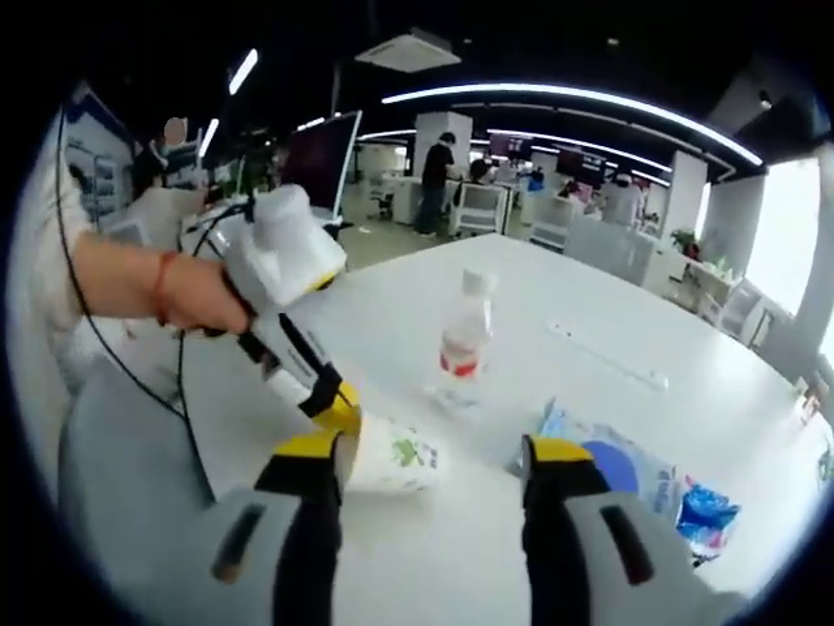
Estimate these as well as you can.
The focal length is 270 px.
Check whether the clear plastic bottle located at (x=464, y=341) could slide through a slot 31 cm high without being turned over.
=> Yes
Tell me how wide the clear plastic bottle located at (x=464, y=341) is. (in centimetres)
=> Something like 4.8 cm.
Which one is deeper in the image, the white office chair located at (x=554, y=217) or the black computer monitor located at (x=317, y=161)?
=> I'd go with the white office chair.
